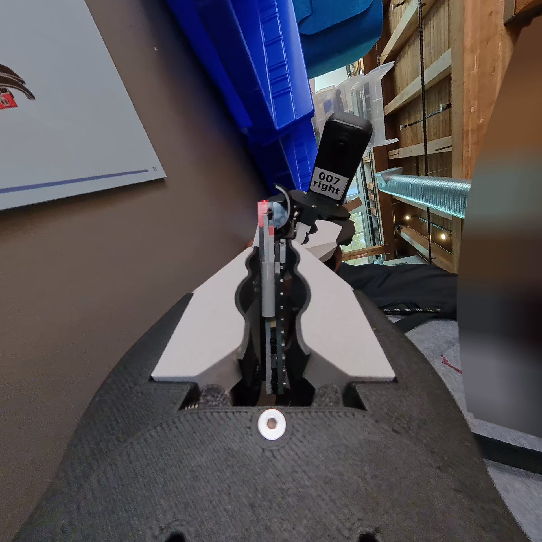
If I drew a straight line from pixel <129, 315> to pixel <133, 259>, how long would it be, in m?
0.027 m
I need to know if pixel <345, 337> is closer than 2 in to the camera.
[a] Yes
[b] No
b
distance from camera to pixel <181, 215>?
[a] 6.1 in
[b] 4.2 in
a
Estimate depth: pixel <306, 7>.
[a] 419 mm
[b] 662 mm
a
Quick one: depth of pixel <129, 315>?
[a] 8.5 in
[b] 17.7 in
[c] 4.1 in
c
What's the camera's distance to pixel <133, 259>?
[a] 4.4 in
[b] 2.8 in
a
